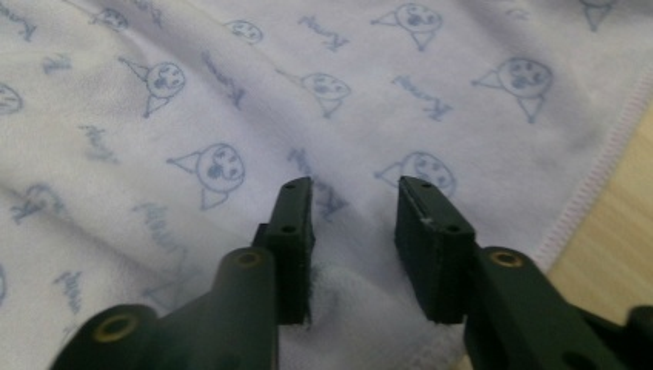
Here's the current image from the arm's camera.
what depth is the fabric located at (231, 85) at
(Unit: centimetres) 16.2
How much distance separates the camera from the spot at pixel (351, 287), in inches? 4.0
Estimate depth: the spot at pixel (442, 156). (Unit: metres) 0.138
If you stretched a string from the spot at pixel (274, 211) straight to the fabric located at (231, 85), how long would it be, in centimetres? 9.8
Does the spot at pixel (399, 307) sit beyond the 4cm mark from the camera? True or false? true
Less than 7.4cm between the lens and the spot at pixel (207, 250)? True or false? false
